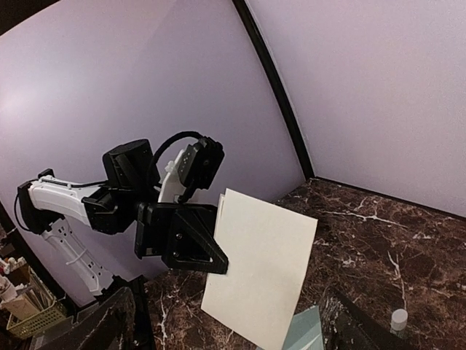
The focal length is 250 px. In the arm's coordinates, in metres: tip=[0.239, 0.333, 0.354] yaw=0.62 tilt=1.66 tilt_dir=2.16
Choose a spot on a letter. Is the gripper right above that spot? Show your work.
Letter: at (258, 270)
Going straight down, the gripper lands: below the picture
Error right in the picture ≈ 0.003 m
Error up in the picture ≈ 0.081 m
Picture right, in the arm's axes = (cos(yaw), sin(yaw)) = (cos(0.62), sin(0.62)) = (0.814, 0.581)
Picture up, in the arm's axes = (-sin(yaw), cos(yaw)) = (-0.581, 0.814)
Move = error right · picture right + error up · picture up = 0.003 · (0.814, 0.581) + 0.081 · (-0.581, 0.814) = (-0.045, 0.068) m
Goal = tip + move = (0.239, 0.333) + (-0.045, 0.068) = (0.194, 0.401) m
Distance to move = √((-0.045)² + 0.068²) = 0.082 m
Lined up (within 0.02 m)? 0.082 ≥ 0.02, so no
